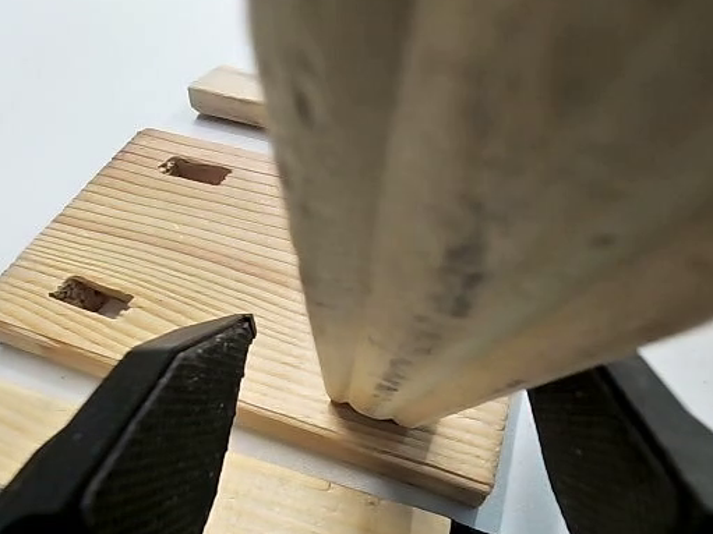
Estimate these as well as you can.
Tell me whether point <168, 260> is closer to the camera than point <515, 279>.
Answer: Nope.
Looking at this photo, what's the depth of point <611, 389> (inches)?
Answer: ~2.4in.
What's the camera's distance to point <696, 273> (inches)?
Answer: ~1.8in.
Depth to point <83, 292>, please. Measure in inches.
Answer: ~7.1in.
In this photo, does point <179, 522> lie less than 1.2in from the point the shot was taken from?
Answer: Nope.
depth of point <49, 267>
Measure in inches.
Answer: ~7.1in.
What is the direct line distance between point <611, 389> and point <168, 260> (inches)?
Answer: ~6.8in.
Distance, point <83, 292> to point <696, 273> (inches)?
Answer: ~8.0in.
